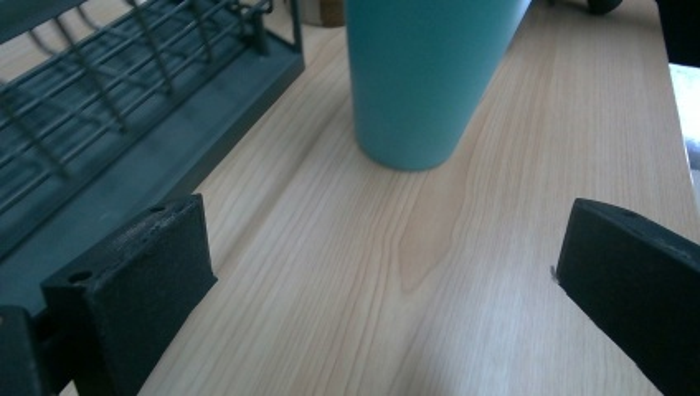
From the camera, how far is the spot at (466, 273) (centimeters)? ~16.0 cm.
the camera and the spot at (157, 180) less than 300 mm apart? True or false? True.
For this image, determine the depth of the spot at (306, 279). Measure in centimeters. ~15.7 cm.
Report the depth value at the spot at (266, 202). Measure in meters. ~0.181 m.
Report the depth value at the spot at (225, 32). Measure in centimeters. ~20.5 cm.
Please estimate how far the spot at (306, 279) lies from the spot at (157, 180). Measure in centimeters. ~8.4 cm.
